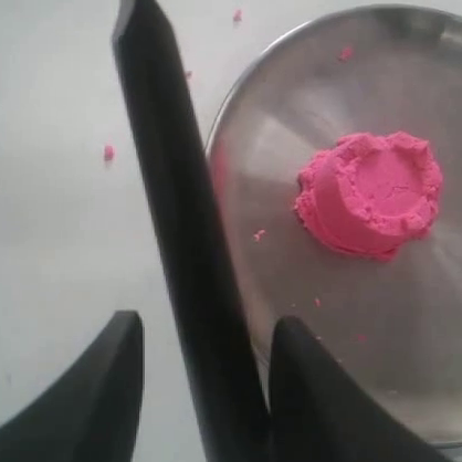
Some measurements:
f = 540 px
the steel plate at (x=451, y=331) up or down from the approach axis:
down
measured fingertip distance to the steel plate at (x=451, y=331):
25.1 cm
